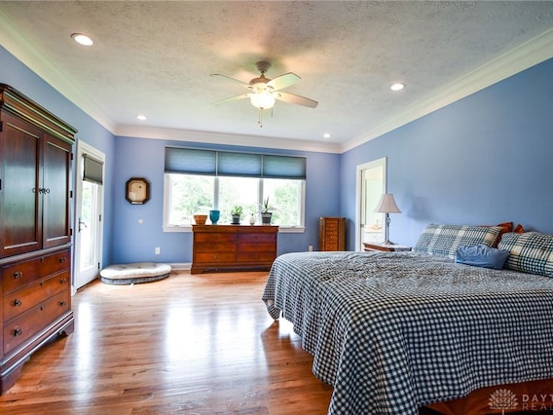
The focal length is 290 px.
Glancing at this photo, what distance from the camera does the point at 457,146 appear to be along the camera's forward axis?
3153mm

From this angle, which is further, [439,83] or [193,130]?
[193,130]

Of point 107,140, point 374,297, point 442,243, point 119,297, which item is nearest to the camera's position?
point 374,297

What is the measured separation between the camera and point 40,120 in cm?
208

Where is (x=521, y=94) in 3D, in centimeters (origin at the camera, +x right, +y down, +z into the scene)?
(216, -99, 248)

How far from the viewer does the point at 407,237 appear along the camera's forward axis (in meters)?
3.99

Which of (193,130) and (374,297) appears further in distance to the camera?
(193,130)

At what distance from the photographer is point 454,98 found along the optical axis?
3.17 m

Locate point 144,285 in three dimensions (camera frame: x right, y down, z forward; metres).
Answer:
(-1.86, 1.11, 4.14)

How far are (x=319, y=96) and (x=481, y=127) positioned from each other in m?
1.77

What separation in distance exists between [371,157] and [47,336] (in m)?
4.65

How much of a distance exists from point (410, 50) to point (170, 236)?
4.59 m

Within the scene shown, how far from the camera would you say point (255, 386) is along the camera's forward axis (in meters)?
1.79

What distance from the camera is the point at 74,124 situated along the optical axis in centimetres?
359

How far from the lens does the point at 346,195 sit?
581 cm

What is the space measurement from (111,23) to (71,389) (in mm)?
2522

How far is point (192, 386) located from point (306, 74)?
2857 mm

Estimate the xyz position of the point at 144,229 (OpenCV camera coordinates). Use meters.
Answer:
(-2.33, 0.39, 5.21)

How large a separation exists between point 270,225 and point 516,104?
3765mm

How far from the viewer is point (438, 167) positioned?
342cm

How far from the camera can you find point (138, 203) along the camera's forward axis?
517 cm

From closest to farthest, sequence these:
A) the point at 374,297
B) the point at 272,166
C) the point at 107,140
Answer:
the point at 374,297 < the point at 107,140 < the point at 272,166

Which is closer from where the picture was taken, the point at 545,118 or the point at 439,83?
the point at 545,118
